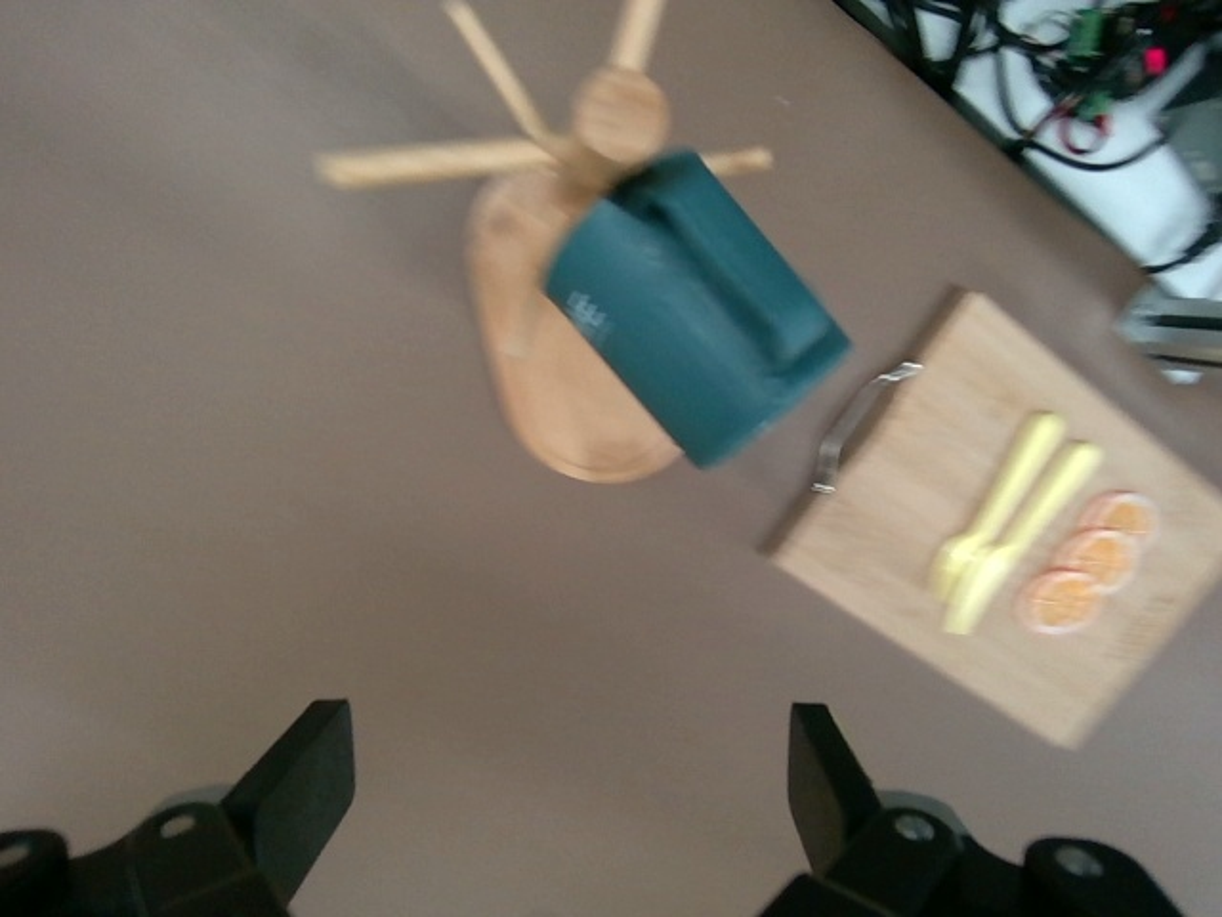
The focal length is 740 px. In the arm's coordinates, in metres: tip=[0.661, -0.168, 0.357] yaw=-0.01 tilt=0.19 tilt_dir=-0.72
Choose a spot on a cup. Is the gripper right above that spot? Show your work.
Cup: at (697, 316)
Where the gripper would land: (525, 448)
Error right in the picture ≈ 0.056 m
Error up in the picture ≈ 0.092 m
Picture right, in the arm's axes = (cos(yaw), sin(yaw)) = (cos(-0.01), sin(-0.01)) = (1.000, -0.010)
Picture up, in the arm's axes = (-sin(yaw), cos(yaw)) = (0.010, 1.000)
Move = error right · picture right + error up · picture up = 0.056 · (1.000, -0.010) + 0.092 · (0.010, 1.000) = (0.057, 0.091) m
New position = tip + move = (0.661, -0.168) + (0.057, 0.091) = (0.718, -0.077) m
Length of the move = √(0.057² + 0.091²) = 0.107 m
Lined up (within 0.02 m)? 0.107 ≥ 0.02, so no
